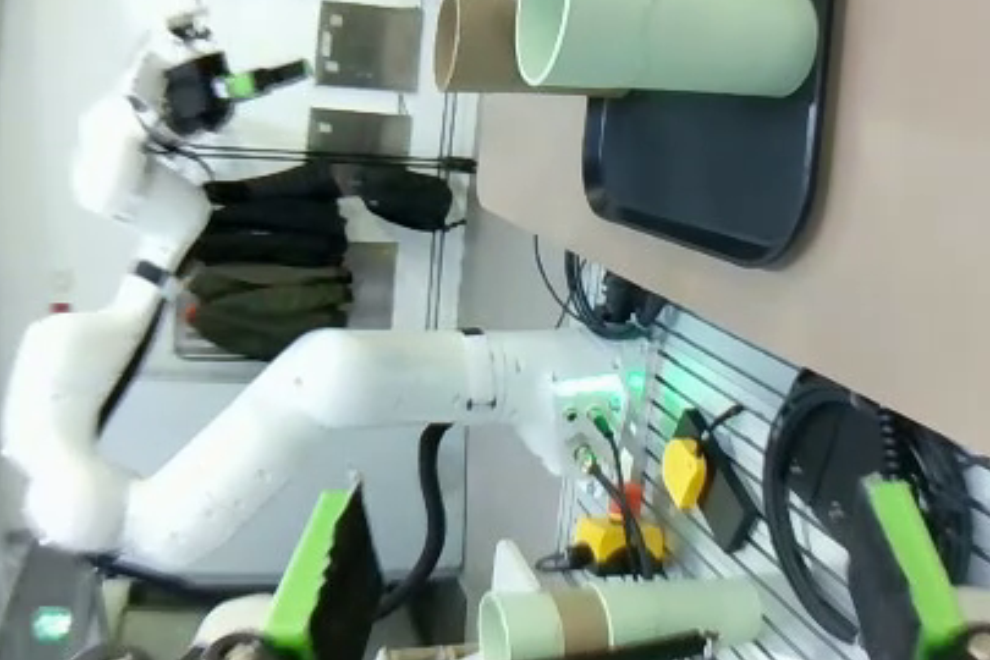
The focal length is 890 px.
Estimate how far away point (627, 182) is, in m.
0.735
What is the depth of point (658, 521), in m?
0.951
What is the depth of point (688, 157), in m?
0.640
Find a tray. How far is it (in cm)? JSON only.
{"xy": [697, 172], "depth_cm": 62.4}
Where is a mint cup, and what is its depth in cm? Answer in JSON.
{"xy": [627, 15], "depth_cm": 43.8}
